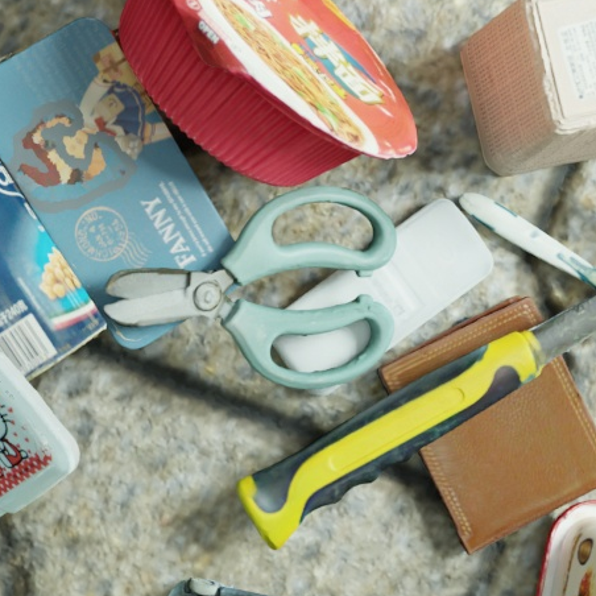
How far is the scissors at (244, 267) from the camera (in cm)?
65.1
